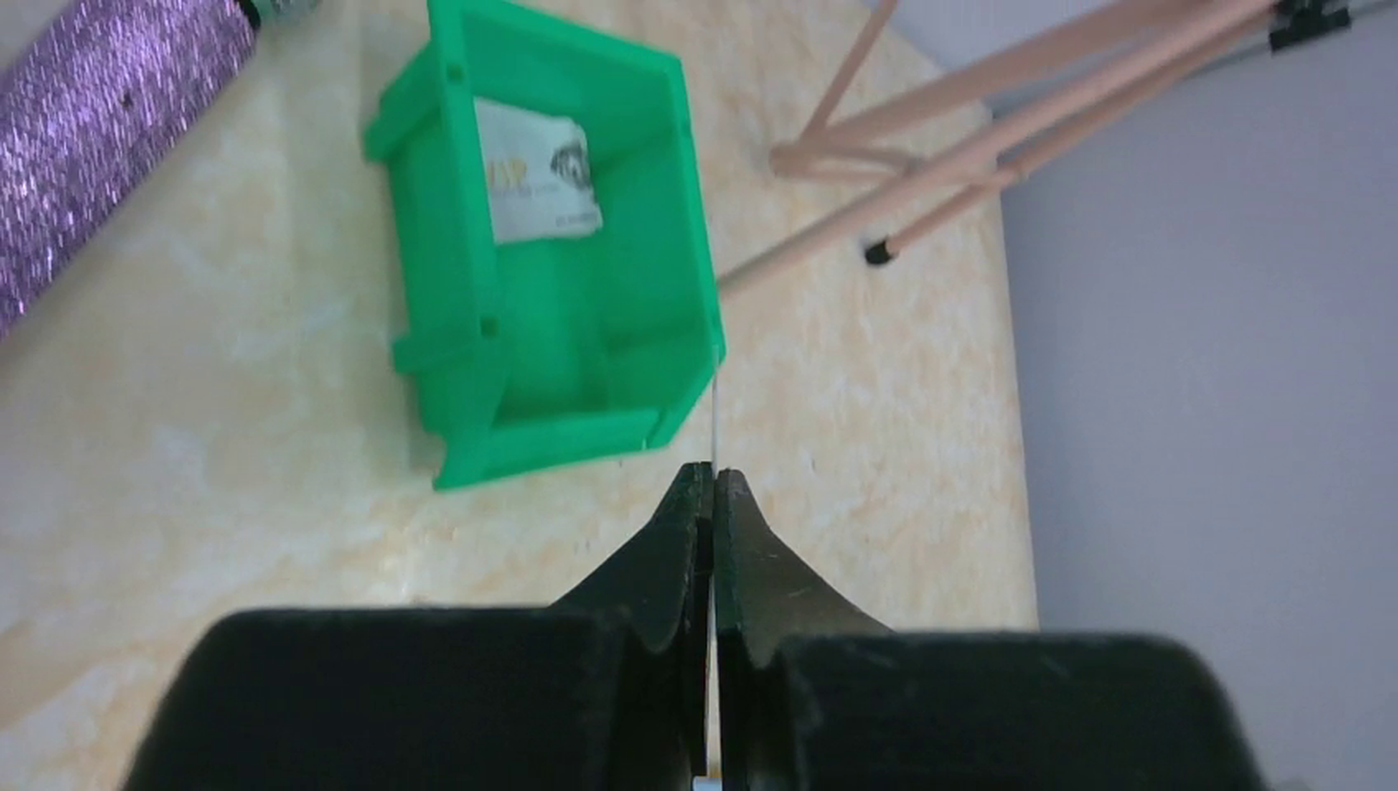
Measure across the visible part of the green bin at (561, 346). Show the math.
Physical span ≈ 12.9 cm
Edges: (401, 250), (701, 203)
Span in the image = √((701 - 401)² + (250 - 203)²) = 304 px
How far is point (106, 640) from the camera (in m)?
0.223
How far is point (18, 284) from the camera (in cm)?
19.8
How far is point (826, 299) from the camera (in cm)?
52.9
